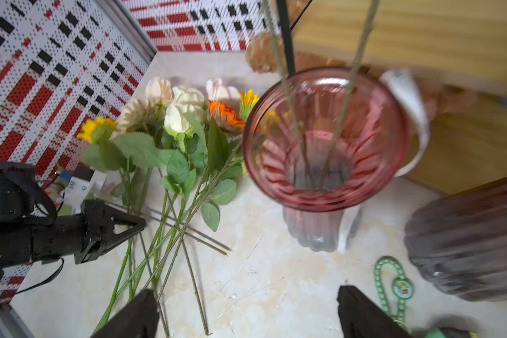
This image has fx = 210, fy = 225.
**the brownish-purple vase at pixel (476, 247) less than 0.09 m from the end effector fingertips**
No

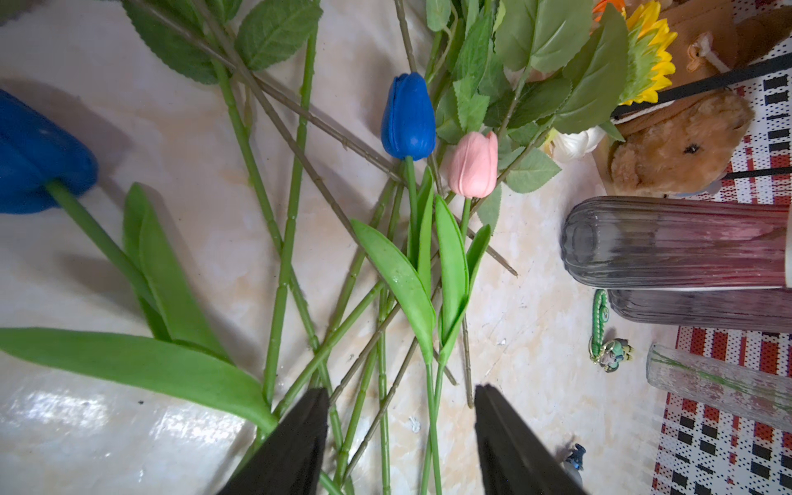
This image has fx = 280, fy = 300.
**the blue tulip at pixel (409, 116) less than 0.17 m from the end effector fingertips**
Yes

